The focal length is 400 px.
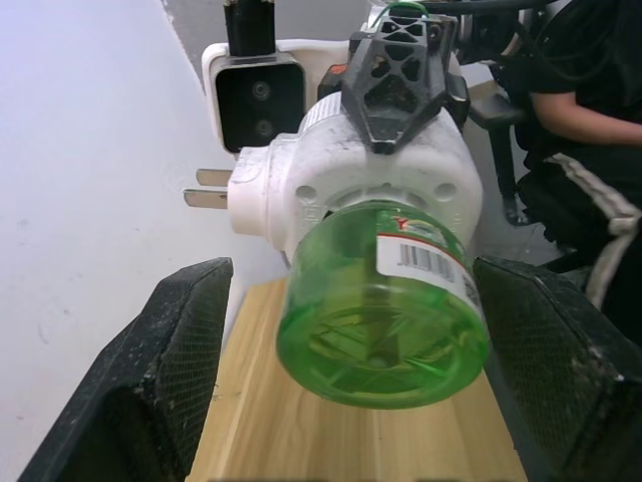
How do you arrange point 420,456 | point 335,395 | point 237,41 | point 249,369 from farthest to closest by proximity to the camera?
point 249,369 → point 420,456 → point 237,41 → point 335,395

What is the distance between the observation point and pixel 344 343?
82 mm

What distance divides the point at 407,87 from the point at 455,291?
5.6cm

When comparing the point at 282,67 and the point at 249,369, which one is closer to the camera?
the point at 282,67

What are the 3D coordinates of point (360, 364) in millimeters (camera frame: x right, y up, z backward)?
(9, -28, -86)

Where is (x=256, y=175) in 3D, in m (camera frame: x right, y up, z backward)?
(-0.017, 0.017, -0.114)

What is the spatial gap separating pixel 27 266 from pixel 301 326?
351mm

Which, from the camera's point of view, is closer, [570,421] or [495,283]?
[570,421]

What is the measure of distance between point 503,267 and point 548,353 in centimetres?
2.4

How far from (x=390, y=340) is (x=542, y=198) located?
106.2cm

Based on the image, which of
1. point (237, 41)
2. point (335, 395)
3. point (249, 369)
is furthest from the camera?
point (249, 369)

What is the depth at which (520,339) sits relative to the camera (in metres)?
0.081

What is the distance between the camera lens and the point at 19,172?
354 millimetres

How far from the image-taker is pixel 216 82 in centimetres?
16.8

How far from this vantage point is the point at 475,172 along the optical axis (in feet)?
0.341

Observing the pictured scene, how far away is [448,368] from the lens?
0.083 m

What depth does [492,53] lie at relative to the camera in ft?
0.999

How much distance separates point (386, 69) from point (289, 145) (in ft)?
0.113

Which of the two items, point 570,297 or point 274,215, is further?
point 274,215

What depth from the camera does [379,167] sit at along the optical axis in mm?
98

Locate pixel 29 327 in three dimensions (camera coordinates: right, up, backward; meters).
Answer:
(-0.232, -0.075, -0.319)

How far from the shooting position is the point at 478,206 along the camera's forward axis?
10.6cm

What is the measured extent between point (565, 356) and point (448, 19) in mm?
124
